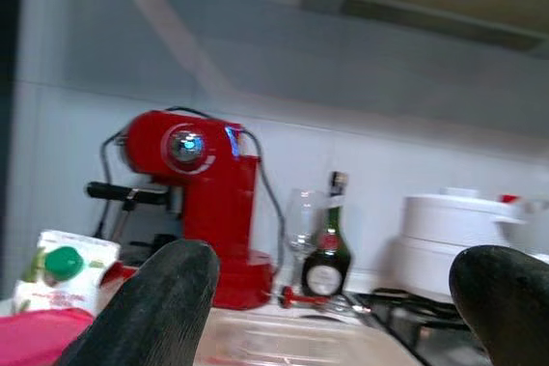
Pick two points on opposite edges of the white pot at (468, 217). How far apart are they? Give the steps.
True size ≈ 17.6 cm
Opposite edges: (405, 210), (517, 224)
Apparent size = √((517 - 405)² + (224 - 210)²) = 113 px
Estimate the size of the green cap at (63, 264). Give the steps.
True size ≈ 2.9 cm
Opposite edges: (54, 250), (72, 277)
Apparent size = √((72 - 54)² + (277 - 250)²) = 32 px
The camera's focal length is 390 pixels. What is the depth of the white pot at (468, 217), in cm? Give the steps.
Distance = focal length · true size / apparent size = 390 · 17.6 / 113 = 60.7 cm
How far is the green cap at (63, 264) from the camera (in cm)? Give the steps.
Distance = focal length · true size / apparent size = 390 · 2.9 / 32 = 35.3 cm
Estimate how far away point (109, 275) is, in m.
0.362
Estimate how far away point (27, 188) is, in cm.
74.3
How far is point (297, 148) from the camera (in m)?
0.818
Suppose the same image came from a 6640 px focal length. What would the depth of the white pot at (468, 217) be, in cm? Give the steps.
Distance = focal length · true size / apparent size = 6640 · 17.6 / 113 = 1034.2 cm
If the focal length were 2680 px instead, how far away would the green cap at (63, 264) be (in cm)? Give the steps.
Distance = focal length · true size / apparent size = 2680 · 2.9 / 32 = 242.9 cm
